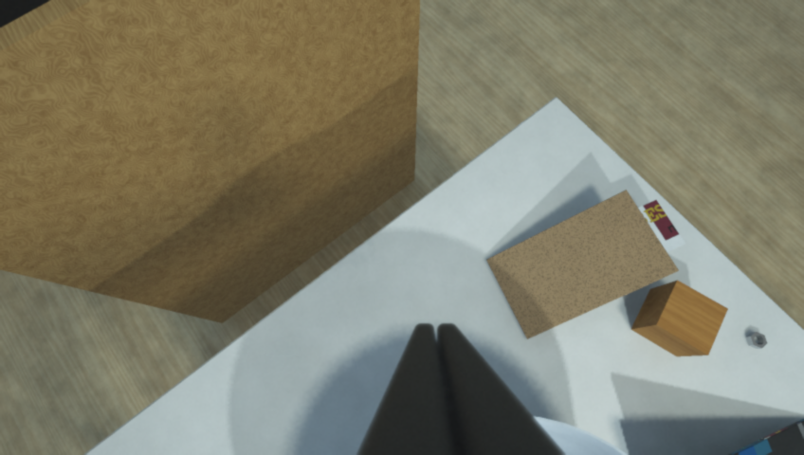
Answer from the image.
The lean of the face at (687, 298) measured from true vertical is 90°.
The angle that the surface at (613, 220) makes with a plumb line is 72°.
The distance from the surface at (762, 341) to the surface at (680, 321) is 10.2 cm.
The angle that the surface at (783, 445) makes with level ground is 25°.
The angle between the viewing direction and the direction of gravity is 18°.
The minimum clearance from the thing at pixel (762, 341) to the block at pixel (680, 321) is 4.6 cm.
